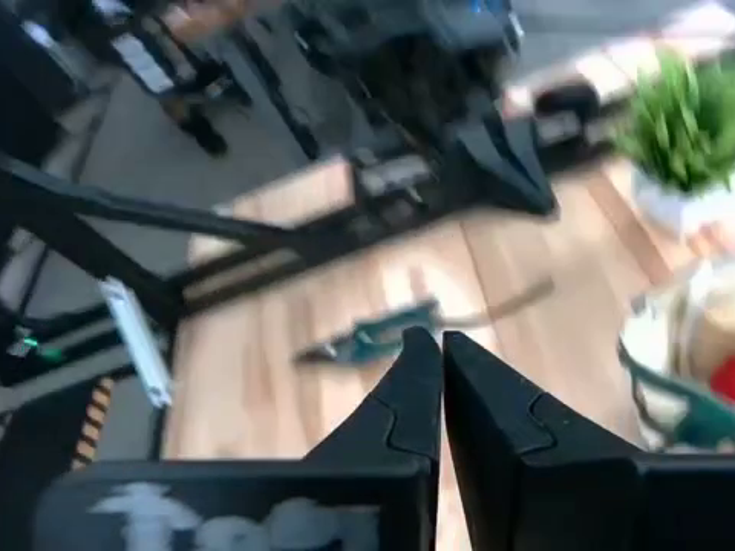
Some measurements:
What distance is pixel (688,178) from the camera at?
about 36.2cm
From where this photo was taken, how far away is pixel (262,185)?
about 221.3cm
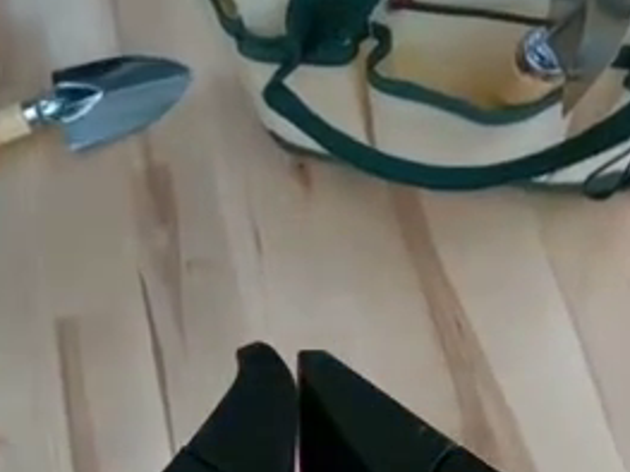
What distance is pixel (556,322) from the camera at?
about 33.4cm
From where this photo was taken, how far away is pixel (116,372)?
about 33.5cm
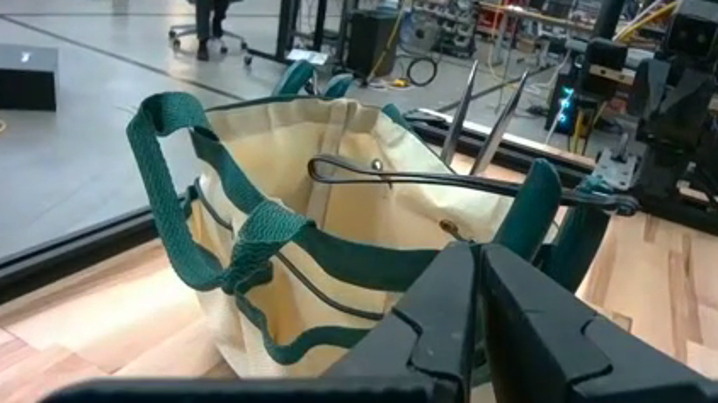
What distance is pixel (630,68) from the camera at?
about 54.7cm
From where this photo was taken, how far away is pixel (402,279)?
about 19.9cm
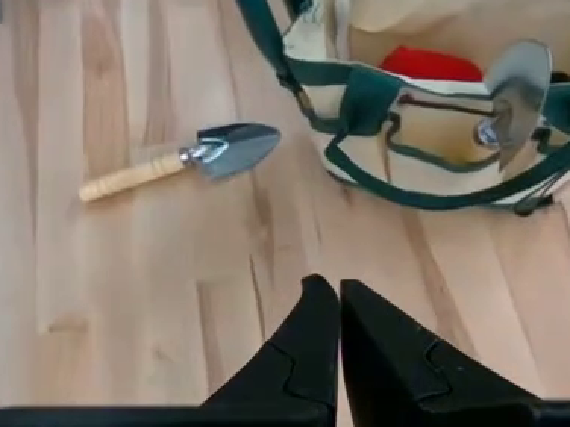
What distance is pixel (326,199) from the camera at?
about 38.1cm
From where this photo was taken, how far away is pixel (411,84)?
about 24.3cm
